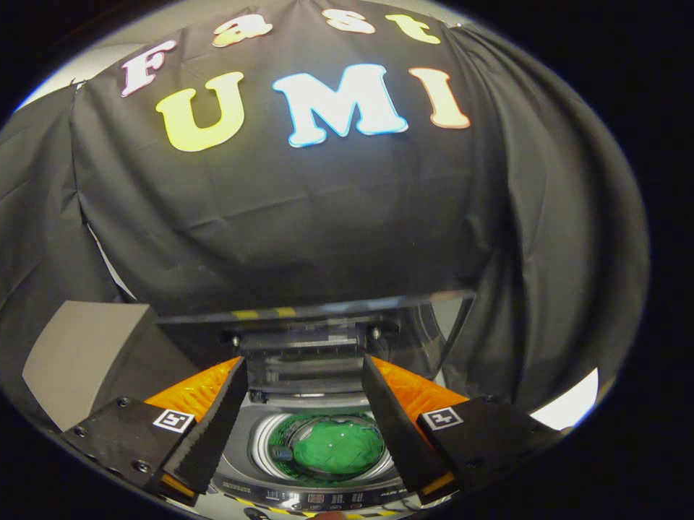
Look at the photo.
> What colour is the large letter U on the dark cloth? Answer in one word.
Yellow
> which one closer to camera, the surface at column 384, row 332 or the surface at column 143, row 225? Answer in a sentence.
The nearer one is the surface at column 384, row 332.
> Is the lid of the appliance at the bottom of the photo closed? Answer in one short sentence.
No, the lid is open.
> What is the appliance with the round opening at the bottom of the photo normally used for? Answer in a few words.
Washing clothes
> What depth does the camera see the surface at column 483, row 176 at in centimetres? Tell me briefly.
Estimated at 70.7 cm.
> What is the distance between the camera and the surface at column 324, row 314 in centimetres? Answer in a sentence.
The camera is 22.7 cm from the surface at column 324, row 314.
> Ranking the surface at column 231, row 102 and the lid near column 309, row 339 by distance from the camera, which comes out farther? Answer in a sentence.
The surface at column 231, row 102 sits farther back.
